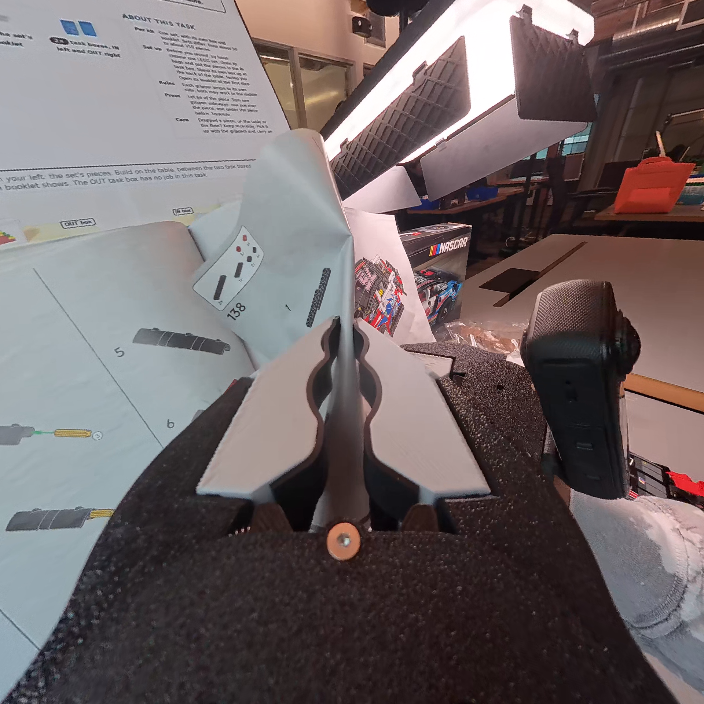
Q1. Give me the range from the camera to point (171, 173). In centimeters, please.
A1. 21.1 centimetres

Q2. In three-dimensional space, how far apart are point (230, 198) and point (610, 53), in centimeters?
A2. 775.2 centimetres

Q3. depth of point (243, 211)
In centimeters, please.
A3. 15.2 centimetres

